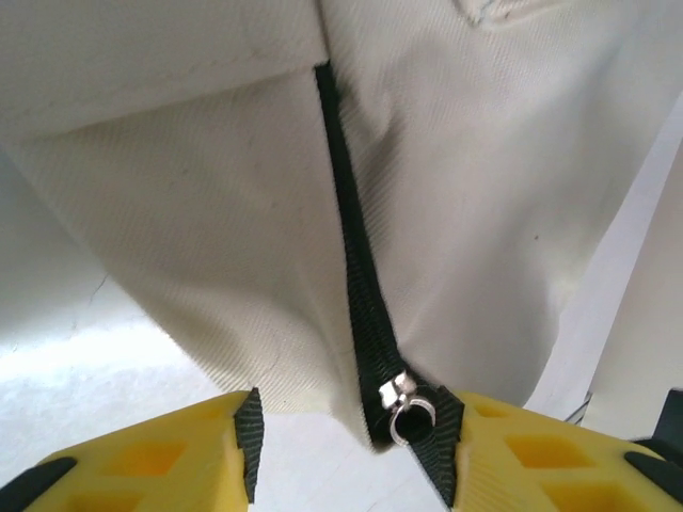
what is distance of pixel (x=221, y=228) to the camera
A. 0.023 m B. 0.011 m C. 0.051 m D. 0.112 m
D

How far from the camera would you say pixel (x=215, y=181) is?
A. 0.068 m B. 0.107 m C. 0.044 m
B

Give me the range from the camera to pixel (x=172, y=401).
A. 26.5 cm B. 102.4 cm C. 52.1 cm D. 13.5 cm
D

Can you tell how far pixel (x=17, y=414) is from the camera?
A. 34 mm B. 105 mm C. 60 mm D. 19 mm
B

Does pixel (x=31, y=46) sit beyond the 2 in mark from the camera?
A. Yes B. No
A

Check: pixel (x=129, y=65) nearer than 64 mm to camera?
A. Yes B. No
B

